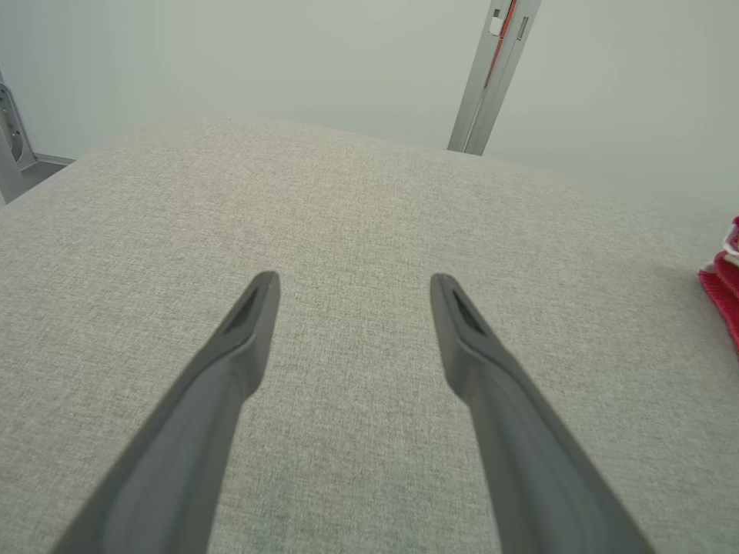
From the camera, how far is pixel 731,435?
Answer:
Looks like 0.206 m.
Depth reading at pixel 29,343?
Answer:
Pixel 29,343 sits about 0.176 m away.
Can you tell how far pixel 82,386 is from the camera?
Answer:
Roughly 0.166 m.
